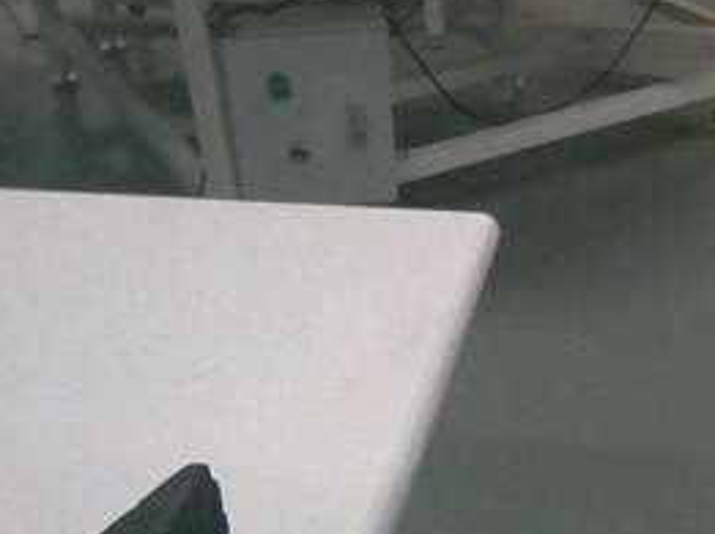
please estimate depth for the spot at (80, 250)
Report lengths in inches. Depth: 26.3 in.
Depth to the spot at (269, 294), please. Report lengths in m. Around 0.605 m.
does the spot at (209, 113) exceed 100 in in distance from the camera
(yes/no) No.
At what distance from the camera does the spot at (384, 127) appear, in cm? It's about 181.7 cm away.
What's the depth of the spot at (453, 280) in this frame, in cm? About 59.8 cm.
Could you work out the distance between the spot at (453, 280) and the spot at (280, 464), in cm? ~15.4 cm
